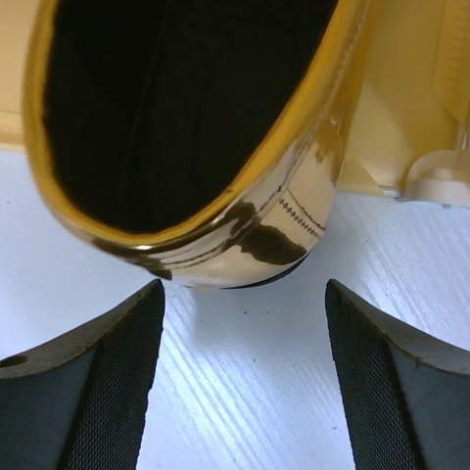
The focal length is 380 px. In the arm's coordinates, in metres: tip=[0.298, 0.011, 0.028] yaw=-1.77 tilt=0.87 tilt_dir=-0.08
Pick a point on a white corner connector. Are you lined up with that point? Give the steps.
White corner connector: at (442, 181)
Spot straight below the gripper: (250, 283)
Offset right in the picture ≈ 0.072 m
Offset up in the picture ≈ 0.040 m
Picture right, in the arm's axes = (cos(yaw), sin(yaw)) = (cos(-1.77), sin(-1.77)) = (-0.198, -0.980)
Picture up, in the arm's axes = (-sin(yaw), cos(yaw)) = (0.980, -0.198)
Move = offset right × picture right + offset up × picture up = 0.072 × (-0.198, -0.980) + 0.040 × (0.980, -0.198) = (0.025, -0.078) m
New position = tip + move = (0.298, 0.011) + (0.025, -0.078) = (0.323, -0.067) m
Length of the move = √(0.025² + (-0.078)²) = 0.082 m
Lined up (within 0.02 m)? 0.082 ≥ 0.02, so no
